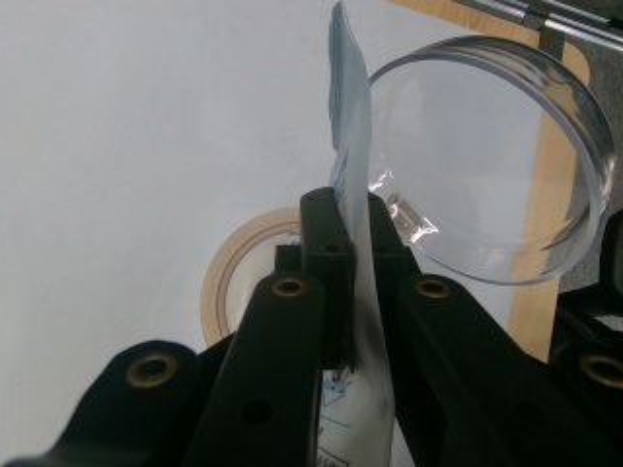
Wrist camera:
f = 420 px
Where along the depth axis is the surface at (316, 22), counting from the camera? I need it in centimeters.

29.8 centimeters

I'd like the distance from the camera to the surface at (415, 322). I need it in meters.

0.070 meters

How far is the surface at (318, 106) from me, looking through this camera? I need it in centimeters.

28.6 centimeters

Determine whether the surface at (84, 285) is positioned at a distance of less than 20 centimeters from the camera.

nope

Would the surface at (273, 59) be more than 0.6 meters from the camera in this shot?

nope

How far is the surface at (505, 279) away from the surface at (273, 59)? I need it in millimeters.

220 millimeters

